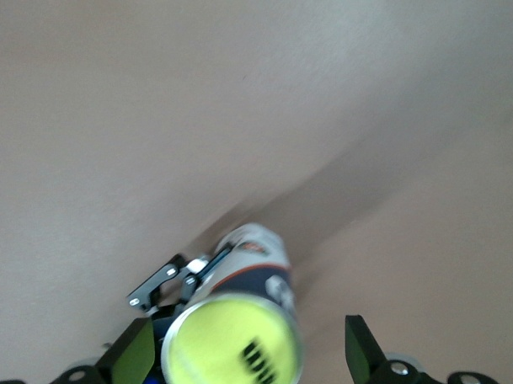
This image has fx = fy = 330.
Prompt: Shift needed to aim at the yellow-green tennis ball, excluding any forward motion?
Response: 1.1 cm to the left, then 2.3 cm down.

Prompt: How far does the camera sit from the yellow-green tennis ball?
Response: 17.7 cm.

